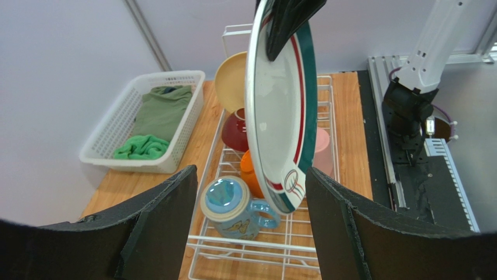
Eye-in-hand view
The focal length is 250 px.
**How far does the light-blue mug at (230,207) sit to either side of the jaws (cm)? A rough figure will do. Format: JSON Use signs: + is left.**
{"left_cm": 3}

**How much does the wrist need to advance for the fingertips to be even with the light-blue mug at (230,207) (cm)? A rough figure will do. Format: JSON**
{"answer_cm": 9}

